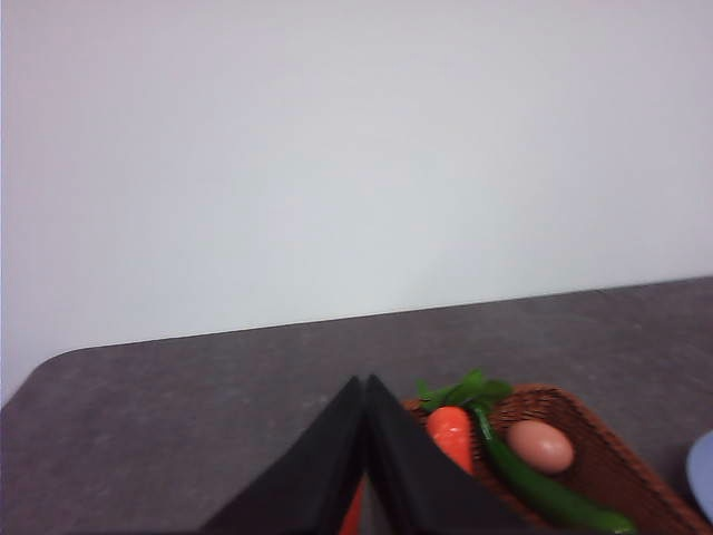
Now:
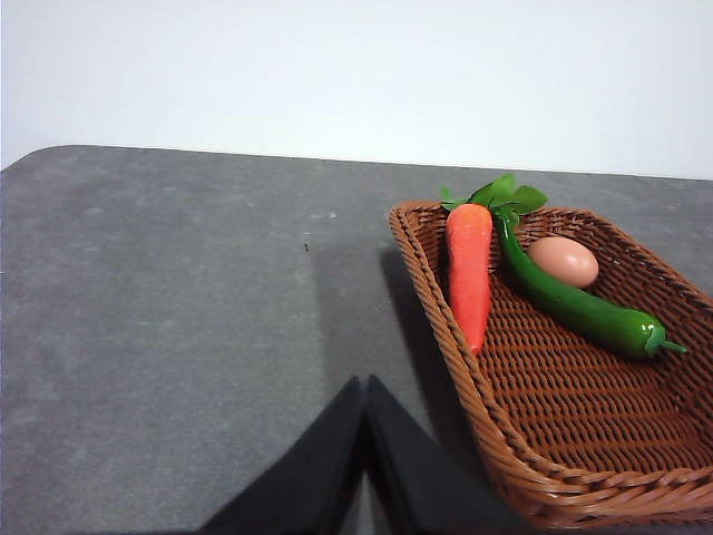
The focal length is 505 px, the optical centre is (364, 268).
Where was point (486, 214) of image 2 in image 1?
[461, 416]
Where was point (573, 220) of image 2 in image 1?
[542, 396]
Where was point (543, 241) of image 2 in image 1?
[518, 426]
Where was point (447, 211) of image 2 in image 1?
[426, 411]
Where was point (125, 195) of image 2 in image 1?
[127, 412]
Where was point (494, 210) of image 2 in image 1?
[468, 404]
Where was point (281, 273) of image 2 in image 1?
hidden
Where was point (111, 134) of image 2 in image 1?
[109, 336]
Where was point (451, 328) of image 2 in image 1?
out of view
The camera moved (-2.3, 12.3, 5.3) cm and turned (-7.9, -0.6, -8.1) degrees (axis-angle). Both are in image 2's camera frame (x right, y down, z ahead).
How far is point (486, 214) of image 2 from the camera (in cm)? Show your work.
In image 1: (461, 416)
Lens distortion: small
Corrected for the turn = (461, 416) rotated by (7.9, 0.6, 8.1) degrees = (447, 355)
Parallax in y = 355 - 214 = 141 px
Pixels from centre = 355 - 268 = 87 px
Depth = (focal length · move down - pixels from centre · move ahead) / parallax = (505 · 12.3 - 87 · 5.3) / 141 = (6211.5 - 461.1) / 141 = 5750.4 / 141 = 40.8 cm
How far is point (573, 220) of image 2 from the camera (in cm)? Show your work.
In image 1: (542, 396)
Lens distortion: small
Corrected for the turn = (542, 396) rotated by (7.9, 0.6, 8.1) degrees = (528, 348)
Parallax in y = 348 - 220 = 128 px
Pixels from centre = 348 - 268 = 80 px
Depth = (focal length · move down - pixels from centre · move ahead) / parallax = (505 · 12.3 - 80 · 5.3) / 128 = (6211.5 - 424) / 128 = 5787.5 / 128 = 45.2 cm
